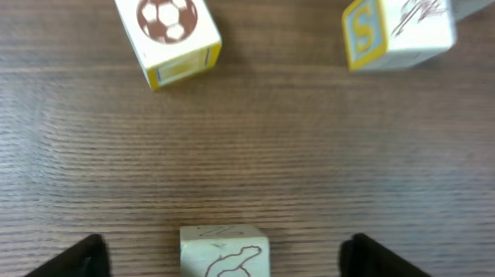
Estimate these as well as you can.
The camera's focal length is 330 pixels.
Operator question: how far should I jog the arm left/right and up/down to center on the J-marked cube @ 170,27?
Left 2 cm, up 6 cm.
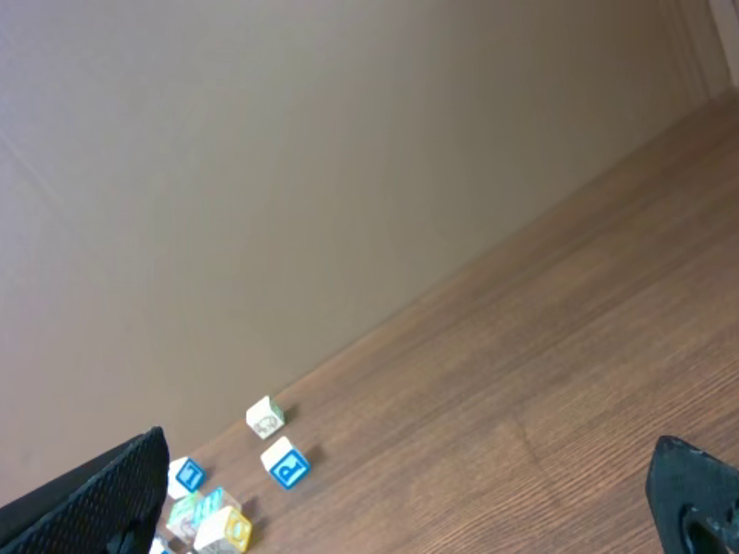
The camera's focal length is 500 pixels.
Operator question: how far should I jog the arm left/right and up/down to center on the cube @ 284,462?
Left 11 cm, down 27 cm.
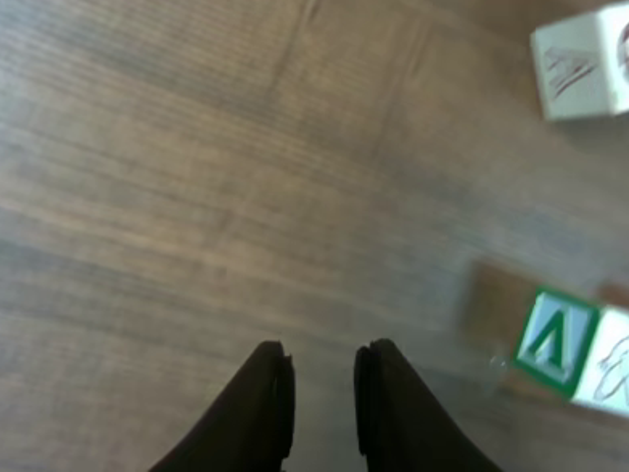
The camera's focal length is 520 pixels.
Operator question: how far should I jog the arm left/right and up/down to center on the white cube @ 621,377?
Right 9 cm, down 5 cm.
